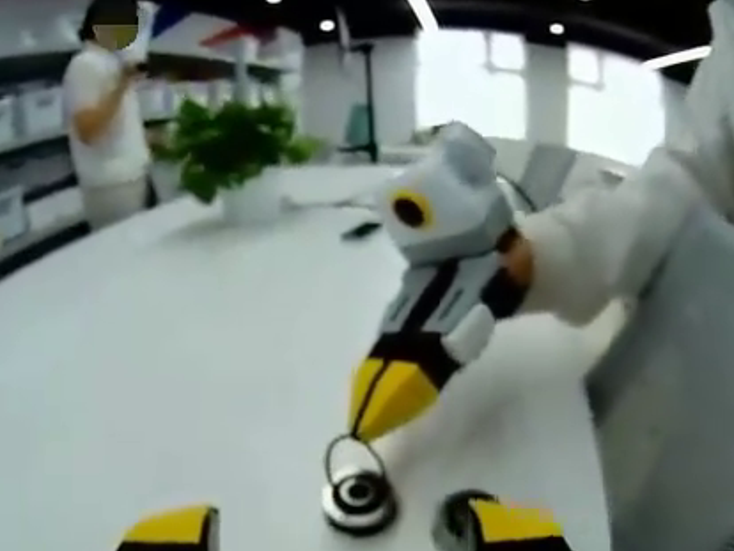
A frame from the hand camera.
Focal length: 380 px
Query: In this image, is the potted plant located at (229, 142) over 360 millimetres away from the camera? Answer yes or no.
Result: Yes.
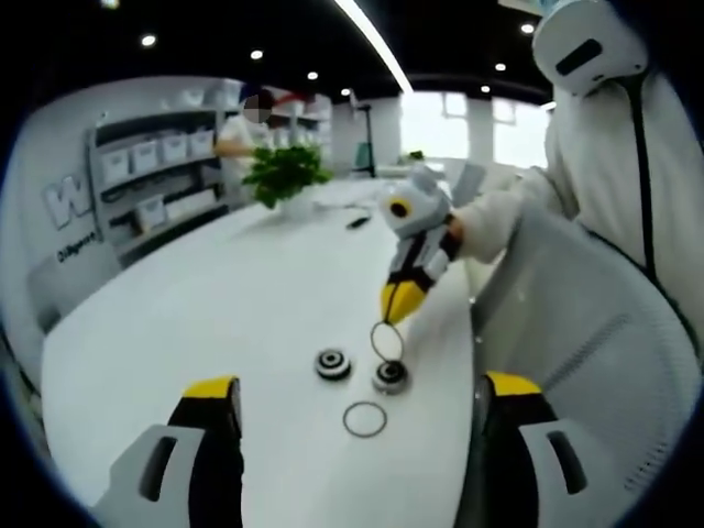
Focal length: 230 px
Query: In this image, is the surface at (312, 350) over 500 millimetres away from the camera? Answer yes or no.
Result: No.
